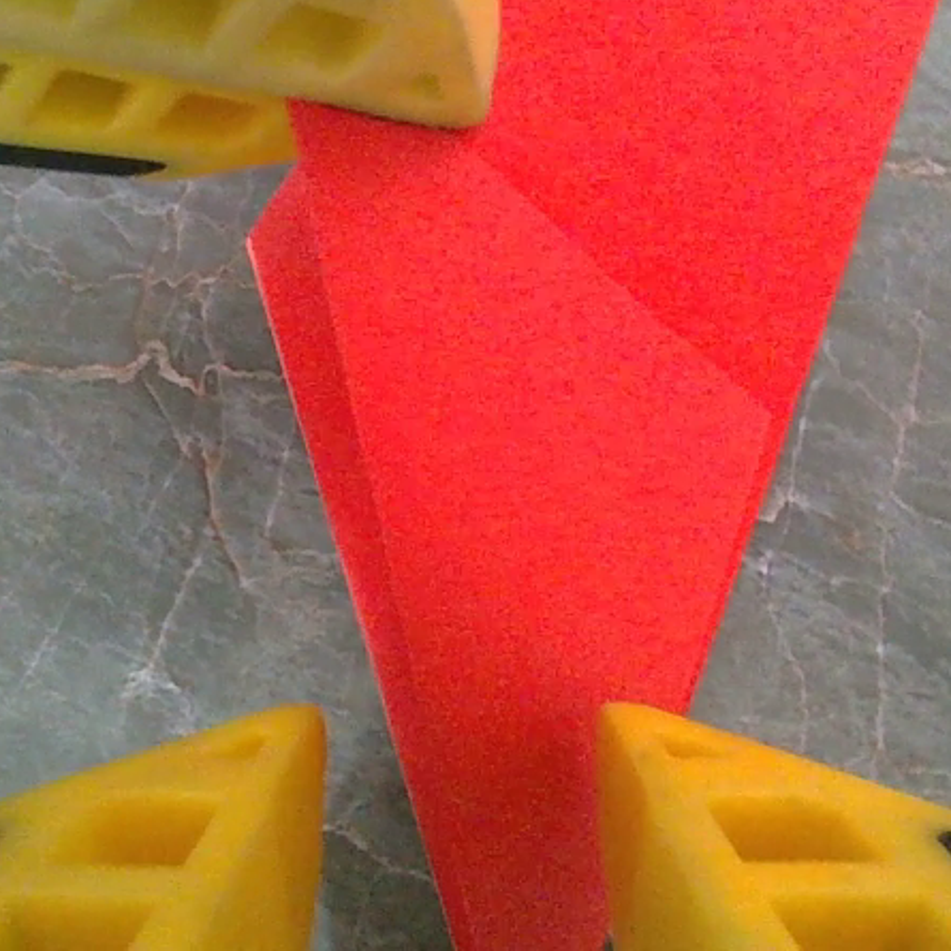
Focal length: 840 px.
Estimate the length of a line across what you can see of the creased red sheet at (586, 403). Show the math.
Actual span: about 8.6 cm
Opposite edges: (266, 292), (770, 468)
Span in the image = sqrt((770 - 266)^2 + (468 - 292)^2) = 534 px
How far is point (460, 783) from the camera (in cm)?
10.1
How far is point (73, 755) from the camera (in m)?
0.122
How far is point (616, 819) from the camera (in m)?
0.082
